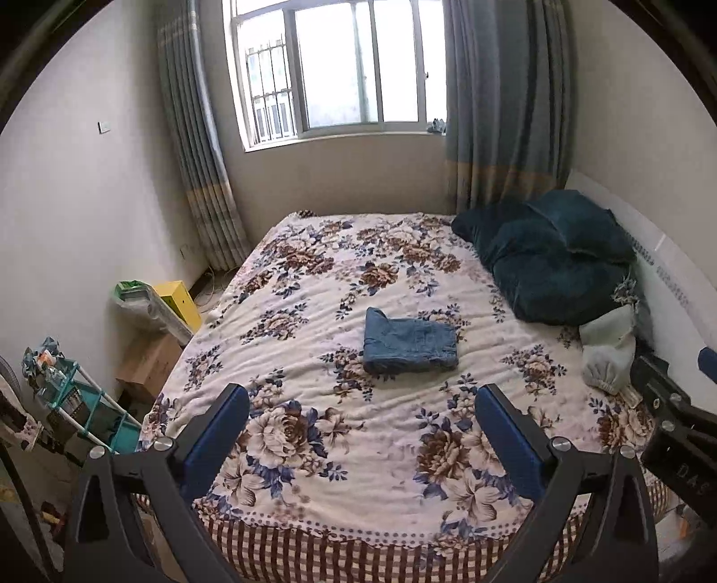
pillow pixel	(556,256)
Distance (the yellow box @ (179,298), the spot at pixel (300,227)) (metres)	0.9
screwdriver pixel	No screwdriver in view
